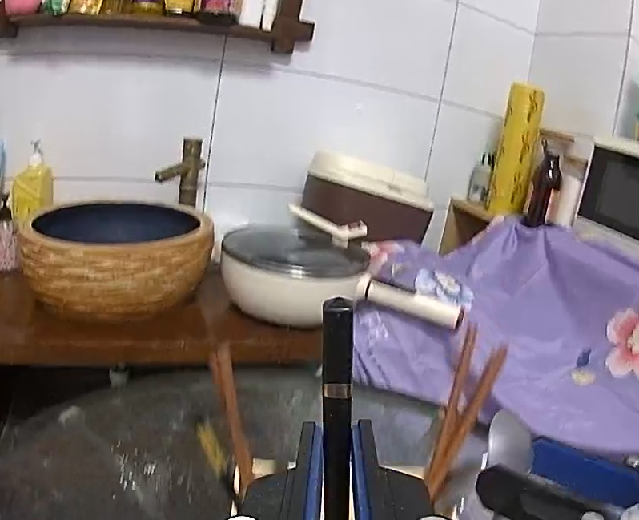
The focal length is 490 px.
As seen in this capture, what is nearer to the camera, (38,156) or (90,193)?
(38,156)

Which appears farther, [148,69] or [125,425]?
[148,69]

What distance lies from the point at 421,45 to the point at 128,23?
2.469 feet

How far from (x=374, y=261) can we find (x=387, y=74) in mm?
556

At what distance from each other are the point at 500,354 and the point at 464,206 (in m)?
1.100

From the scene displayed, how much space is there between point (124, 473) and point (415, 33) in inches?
48.00

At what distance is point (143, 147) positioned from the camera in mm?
1098

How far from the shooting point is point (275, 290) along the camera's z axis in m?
0.835

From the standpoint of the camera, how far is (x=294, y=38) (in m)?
1.081

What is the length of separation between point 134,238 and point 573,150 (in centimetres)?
108.5

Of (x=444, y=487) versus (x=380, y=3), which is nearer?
(x=444, y=487)

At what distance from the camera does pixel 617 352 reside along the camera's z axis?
0.784 metres

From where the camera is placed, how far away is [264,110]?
1165 millimetres

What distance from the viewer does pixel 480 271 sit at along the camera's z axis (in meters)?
1.103

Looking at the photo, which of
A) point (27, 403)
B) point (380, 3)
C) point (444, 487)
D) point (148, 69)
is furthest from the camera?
point (380, 3)

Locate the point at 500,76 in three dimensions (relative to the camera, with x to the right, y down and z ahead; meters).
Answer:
(0.533, -0.560, 1.331)

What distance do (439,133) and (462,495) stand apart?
3.908 feet

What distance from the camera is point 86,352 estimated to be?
2.370 feet

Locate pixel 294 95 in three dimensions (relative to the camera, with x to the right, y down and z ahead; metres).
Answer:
(-0.064, -0.410, 1.177)

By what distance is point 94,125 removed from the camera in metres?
1.042

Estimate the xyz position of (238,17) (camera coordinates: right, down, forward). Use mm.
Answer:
(-181, -538, 983)

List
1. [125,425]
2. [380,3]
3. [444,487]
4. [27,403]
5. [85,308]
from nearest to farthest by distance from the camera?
[444,487] → [125,425] → [85,308] → [27,403] → [380,3]

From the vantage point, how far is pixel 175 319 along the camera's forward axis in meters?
0.852
